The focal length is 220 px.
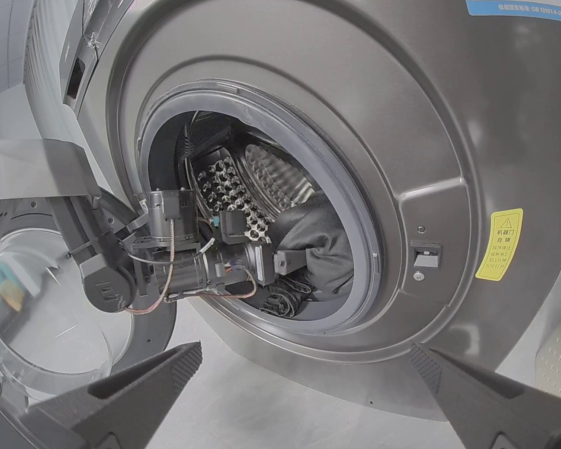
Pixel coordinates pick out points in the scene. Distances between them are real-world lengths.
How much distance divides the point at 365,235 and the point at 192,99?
17.1cm

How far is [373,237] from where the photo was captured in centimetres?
15.0

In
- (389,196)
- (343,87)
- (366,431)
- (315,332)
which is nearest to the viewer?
(343,87)

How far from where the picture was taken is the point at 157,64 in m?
0.16

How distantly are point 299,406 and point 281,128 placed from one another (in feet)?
1.97

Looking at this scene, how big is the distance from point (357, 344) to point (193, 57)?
0.34 m

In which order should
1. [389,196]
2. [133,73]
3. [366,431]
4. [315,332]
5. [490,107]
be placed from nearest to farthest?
[490,107], [389,196], [133,73], [315,332], [366,431]

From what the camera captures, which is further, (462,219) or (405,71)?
(462,219)

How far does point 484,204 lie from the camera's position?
0.09 metres

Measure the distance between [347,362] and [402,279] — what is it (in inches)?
7.91

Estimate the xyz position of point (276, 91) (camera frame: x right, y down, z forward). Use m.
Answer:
(-0.004, -0.085, 0.131)

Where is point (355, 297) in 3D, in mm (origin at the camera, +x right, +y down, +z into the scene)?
(70, 69, 197)

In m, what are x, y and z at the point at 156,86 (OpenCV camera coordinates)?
(-0.119, -0.130, 0.180)

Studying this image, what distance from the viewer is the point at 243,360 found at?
62.5cm

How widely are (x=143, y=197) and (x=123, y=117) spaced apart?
0.14 metres

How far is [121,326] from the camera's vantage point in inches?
12.84

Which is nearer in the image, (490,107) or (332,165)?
(490,107)

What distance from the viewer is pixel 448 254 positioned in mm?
126

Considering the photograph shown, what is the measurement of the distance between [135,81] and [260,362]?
0.64 m

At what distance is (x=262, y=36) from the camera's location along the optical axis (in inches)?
4.36

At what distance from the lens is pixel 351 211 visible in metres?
0.15

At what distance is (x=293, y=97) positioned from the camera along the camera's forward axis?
0.13 meters

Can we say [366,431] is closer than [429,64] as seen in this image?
No
